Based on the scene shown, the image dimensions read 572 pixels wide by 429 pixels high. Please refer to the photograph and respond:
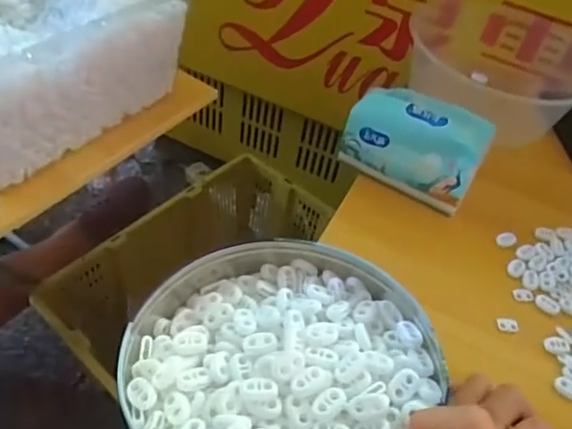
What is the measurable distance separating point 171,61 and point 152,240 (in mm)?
370

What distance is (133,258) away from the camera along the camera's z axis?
85.5 centimetres

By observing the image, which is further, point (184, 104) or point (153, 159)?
point (153, 159)

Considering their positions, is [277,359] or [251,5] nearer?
[277,359]

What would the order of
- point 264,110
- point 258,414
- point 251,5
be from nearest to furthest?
point 258,414 < point 251,5 < point 264,110

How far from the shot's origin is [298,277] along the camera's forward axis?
1.278 feet

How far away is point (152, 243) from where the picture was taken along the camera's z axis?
87.7 cm

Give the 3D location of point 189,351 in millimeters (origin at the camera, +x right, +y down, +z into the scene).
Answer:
(-63, 89, 338)

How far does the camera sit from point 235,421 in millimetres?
297

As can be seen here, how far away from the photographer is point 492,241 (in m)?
0.53

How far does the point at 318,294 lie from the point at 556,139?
1.536 feet

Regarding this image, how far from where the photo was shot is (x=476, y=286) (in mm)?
504

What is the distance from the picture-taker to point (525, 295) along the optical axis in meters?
0.49

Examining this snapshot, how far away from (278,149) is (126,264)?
1.544 feet

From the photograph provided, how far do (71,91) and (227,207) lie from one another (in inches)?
22.86

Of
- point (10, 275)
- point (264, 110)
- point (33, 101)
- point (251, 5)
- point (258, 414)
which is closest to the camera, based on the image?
point (258, 414)

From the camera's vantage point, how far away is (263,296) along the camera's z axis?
0.38m

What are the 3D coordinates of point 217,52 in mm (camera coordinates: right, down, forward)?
(-131, -309, 986)

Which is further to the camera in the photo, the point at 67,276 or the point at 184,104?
the point at 67,276

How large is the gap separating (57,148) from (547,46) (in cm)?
65.3

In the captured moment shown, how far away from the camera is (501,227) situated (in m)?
0.55

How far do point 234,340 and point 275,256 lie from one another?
0.08 m

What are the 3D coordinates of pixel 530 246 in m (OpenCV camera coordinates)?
(0.251, 0.033, 0.530)
